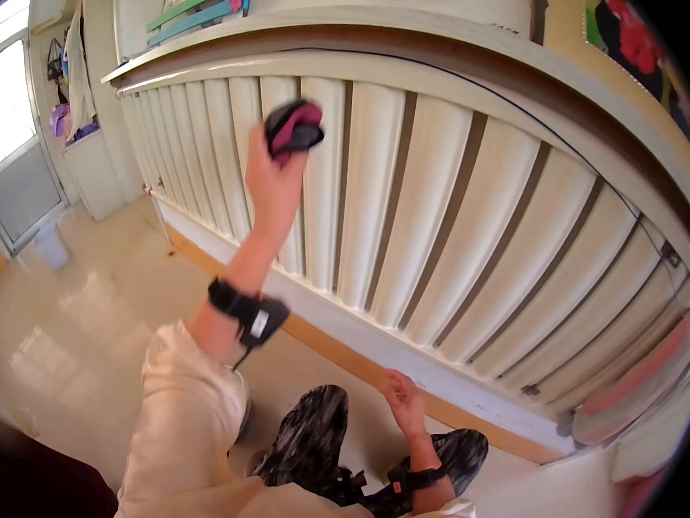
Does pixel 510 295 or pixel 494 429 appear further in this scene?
pixel 494 429

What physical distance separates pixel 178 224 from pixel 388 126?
1.270 meters

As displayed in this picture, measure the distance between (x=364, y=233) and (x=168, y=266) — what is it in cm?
142.1

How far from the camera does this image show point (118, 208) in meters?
1.449

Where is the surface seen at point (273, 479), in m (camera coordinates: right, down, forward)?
(-0.134, 0.465, 0.401)

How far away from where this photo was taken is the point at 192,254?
1.362 m

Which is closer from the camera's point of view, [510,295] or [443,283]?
[510,295]

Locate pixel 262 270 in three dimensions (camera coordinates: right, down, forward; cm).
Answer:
(-9.4, 1.3, 29.3)

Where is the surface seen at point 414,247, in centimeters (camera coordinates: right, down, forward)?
(11.0, -1.9, 41.2)

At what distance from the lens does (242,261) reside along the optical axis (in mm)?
280

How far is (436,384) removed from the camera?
0.736m

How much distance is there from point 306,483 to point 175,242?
145.0cm

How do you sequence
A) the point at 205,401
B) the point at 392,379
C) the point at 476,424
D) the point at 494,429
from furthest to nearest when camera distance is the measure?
the point at 476,424
the point at 494,429
the point at 392,379
the point at 205,401

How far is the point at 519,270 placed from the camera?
0.322m

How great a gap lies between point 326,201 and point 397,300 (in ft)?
0.761

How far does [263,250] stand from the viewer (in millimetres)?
286

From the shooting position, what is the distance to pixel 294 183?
27.5 centimetres

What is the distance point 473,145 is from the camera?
0.895 ft

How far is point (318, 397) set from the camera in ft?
1.976

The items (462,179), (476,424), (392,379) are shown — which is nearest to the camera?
(462,179)

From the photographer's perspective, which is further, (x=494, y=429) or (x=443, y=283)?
(x=494, y=429)

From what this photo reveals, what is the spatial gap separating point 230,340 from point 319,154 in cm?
29.7

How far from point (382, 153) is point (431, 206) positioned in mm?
99
